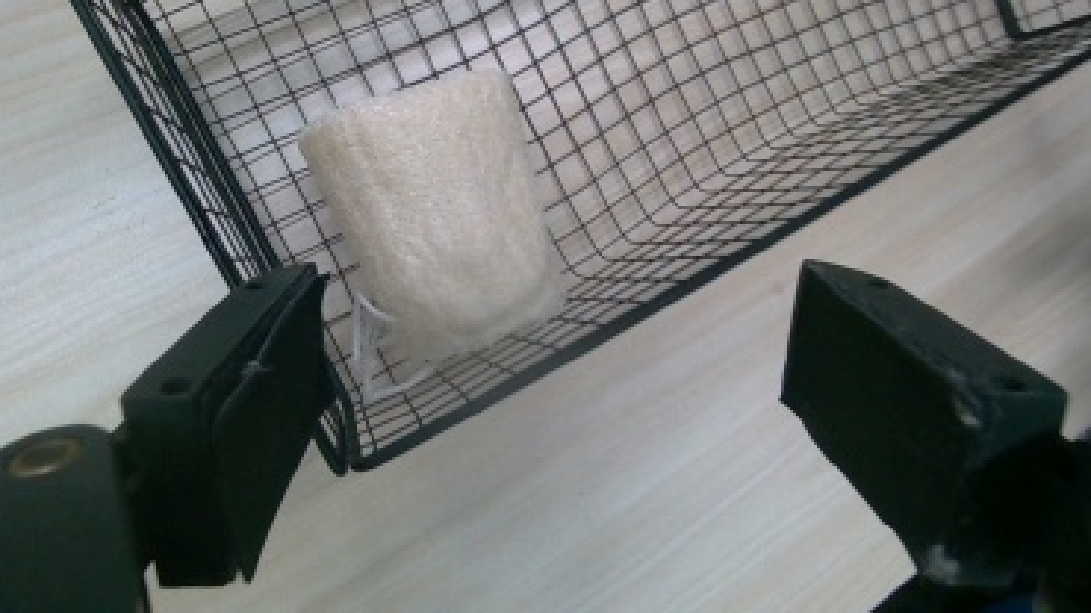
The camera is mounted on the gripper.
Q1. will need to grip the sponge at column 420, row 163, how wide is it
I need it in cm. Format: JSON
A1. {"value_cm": 5.4}

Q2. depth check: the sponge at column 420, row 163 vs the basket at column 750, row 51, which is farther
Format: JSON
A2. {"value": "basket"}

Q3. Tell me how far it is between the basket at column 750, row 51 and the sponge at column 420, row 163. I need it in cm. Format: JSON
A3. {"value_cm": 17.5}

